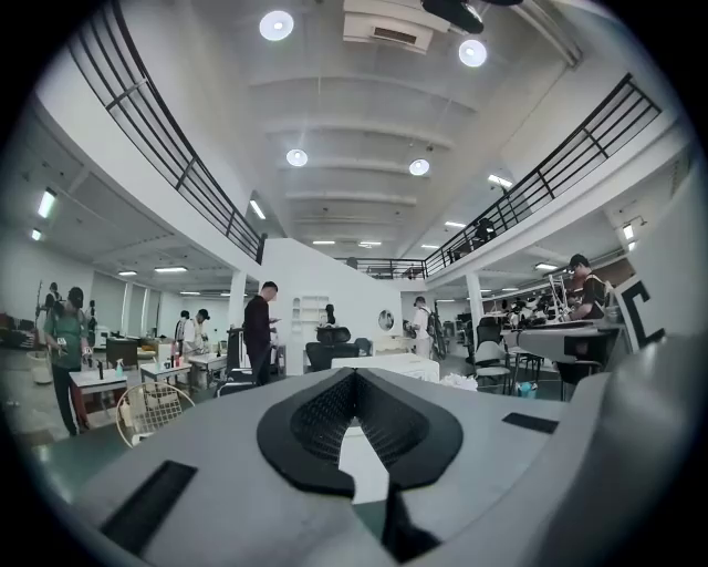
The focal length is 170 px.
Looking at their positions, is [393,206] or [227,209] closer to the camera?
[227,209]

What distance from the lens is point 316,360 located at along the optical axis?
1530mm

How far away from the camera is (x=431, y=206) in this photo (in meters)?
6.036

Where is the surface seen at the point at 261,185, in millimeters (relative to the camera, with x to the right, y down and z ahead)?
(-2903, -3085, 4382)

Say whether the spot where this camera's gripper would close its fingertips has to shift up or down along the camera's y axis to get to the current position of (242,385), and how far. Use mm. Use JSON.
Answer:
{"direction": "down", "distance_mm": 886}

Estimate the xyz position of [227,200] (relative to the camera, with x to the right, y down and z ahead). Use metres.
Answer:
(-2.810, -1.840, 2.942)

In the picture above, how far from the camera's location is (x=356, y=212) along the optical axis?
24.453 feet

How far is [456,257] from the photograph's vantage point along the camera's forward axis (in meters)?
5.559

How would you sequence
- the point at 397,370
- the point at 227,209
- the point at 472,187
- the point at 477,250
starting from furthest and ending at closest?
the point at 472,187, the point at 477,250, the point at 227,209, the point at 397,370

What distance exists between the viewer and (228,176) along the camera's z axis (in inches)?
116.60

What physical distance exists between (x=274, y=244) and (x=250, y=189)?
1.754 meters

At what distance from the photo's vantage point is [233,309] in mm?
3317

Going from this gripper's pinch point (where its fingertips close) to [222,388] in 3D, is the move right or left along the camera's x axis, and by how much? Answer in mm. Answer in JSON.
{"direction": "left", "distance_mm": 1233}

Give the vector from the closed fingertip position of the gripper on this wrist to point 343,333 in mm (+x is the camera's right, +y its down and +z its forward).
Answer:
(-116, 420, 1444)

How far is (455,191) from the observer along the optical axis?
4.640 meters

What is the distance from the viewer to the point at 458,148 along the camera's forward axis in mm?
3878

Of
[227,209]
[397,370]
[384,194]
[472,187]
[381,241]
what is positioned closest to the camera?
[397,370]

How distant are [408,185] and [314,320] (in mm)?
6240

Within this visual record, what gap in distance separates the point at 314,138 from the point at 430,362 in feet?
20.037

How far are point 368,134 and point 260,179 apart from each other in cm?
357.6

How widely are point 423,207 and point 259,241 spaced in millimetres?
6544

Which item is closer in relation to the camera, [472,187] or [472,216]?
[472,187]

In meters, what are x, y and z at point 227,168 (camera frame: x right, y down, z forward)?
(-2.945, -2.672, 2.848)

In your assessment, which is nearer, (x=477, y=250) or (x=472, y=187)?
(x=477, y=250)

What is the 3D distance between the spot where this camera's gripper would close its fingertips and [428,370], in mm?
640

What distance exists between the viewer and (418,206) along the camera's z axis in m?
6.903

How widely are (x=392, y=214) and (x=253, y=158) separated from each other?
6.120 metres
